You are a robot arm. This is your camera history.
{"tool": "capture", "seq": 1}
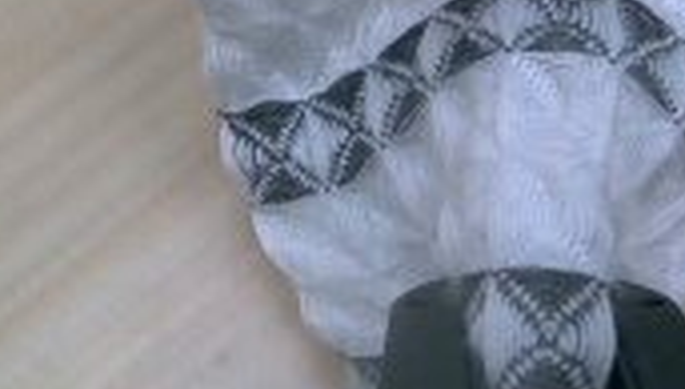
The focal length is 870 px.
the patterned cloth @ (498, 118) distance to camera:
0.096 m.
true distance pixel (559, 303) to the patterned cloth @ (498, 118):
0.023 m.
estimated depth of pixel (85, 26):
0.145 m.
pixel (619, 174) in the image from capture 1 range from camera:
0.096 m.
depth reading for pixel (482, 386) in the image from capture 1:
0.082 m.
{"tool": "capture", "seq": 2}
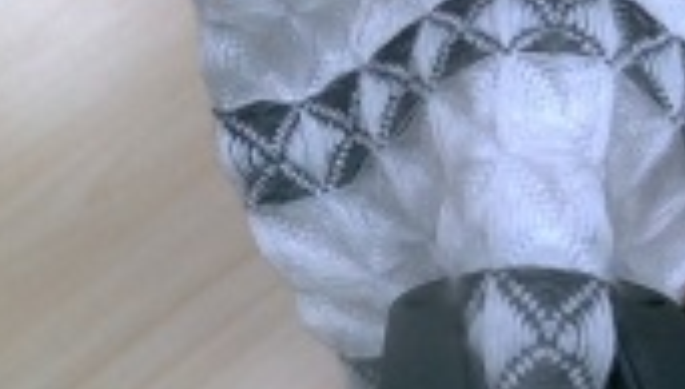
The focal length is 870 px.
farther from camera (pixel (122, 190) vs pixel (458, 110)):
Pixel (122, 190).
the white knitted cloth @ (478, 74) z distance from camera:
0.096 m.
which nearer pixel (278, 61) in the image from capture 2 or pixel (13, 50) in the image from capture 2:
Pixel (278, 61) in the image from capture 2.
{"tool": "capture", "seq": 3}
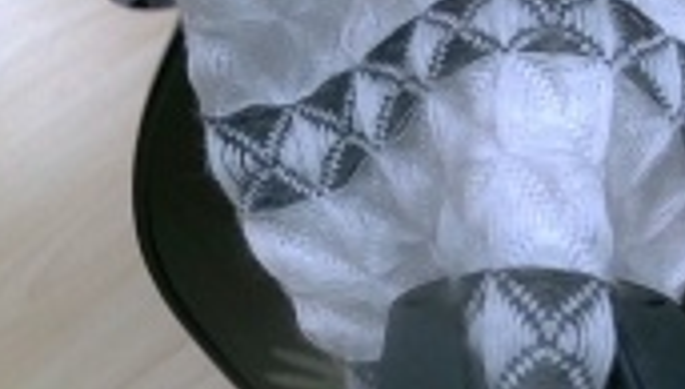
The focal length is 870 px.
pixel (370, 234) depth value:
0.101 m.
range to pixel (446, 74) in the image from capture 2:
0.098 m.
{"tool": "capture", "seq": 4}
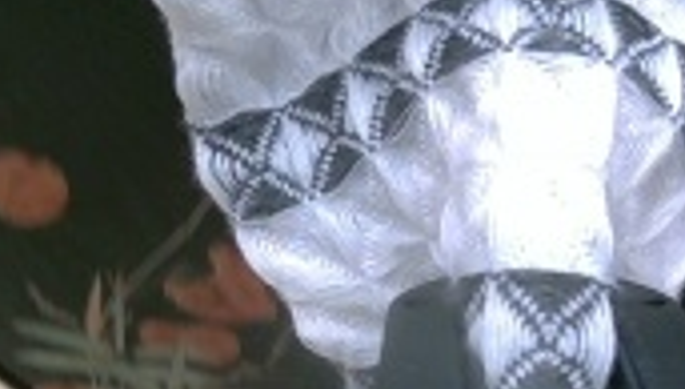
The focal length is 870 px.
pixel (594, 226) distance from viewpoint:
0.083 m.
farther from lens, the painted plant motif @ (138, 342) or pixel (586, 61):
The painted plant motif @ (138, 342).
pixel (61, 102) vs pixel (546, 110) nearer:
Pixel (546, 110).
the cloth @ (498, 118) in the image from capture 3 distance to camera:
0.092 m.
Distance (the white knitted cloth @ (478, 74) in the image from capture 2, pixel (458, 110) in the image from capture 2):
0.005 m.
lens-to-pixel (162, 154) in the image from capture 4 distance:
0.154 m.
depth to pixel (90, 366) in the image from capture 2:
0.260 m.
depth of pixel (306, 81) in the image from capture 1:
0.106 m.
